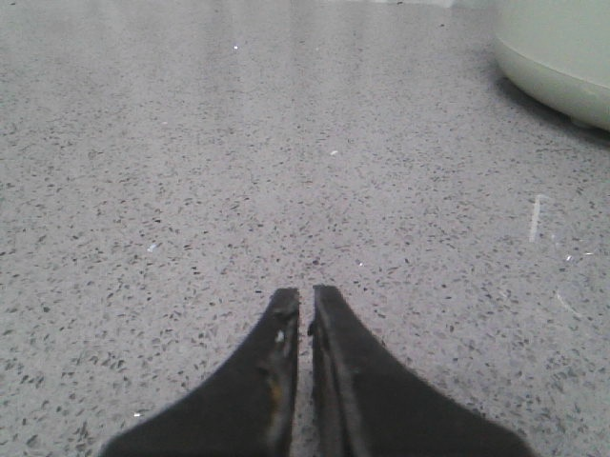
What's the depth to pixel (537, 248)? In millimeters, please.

Somewhere near 209mm.

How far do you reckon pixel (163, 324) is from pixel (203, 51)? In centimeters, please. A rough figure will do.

Roughly 31cm.

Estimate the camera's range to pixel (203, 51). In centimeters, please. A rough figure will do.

About 42cm.

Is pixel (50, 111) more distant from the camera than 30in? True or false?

false

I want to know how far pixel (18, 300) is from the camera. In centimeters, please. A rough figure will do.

17cm or so.

